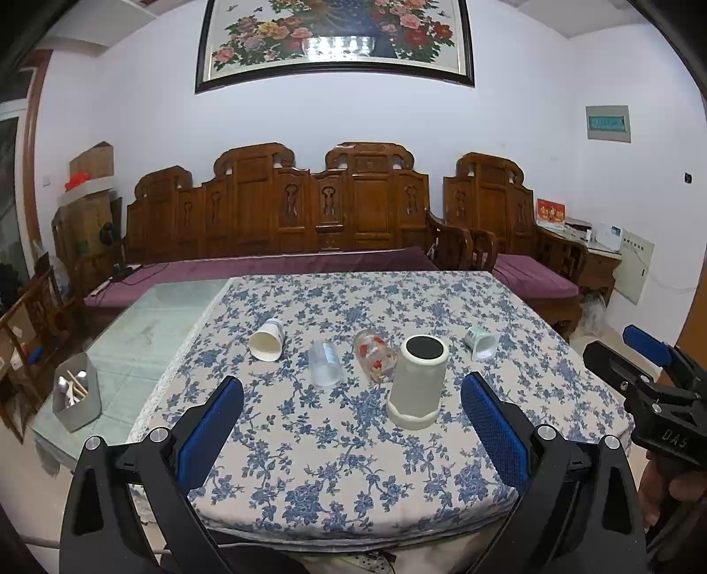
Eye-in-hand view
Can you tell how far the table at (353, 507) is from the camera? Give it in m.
The camera is 0.27 meters from the table at (353, 507).
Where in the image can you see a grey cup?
(418, 382)
